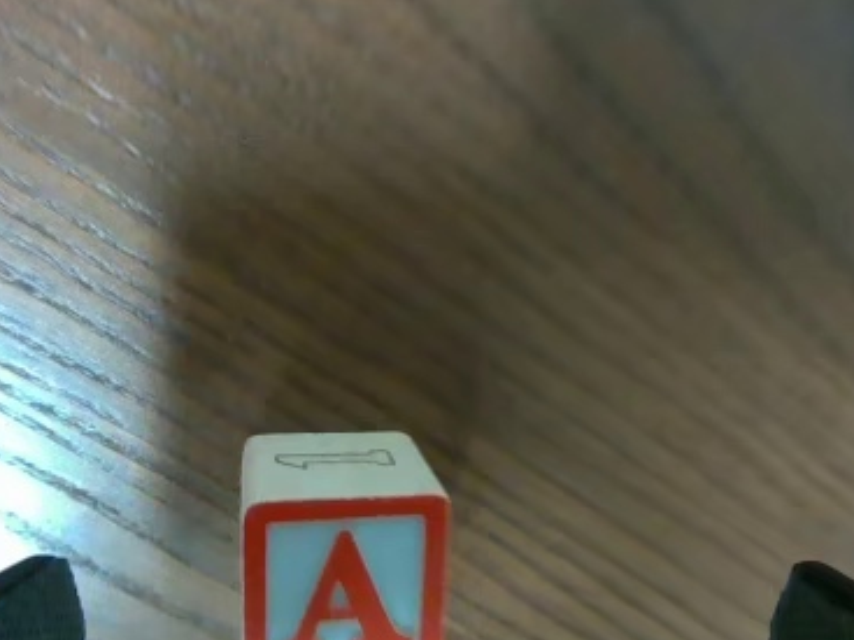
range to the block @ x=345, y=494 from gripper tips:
0.7 inches
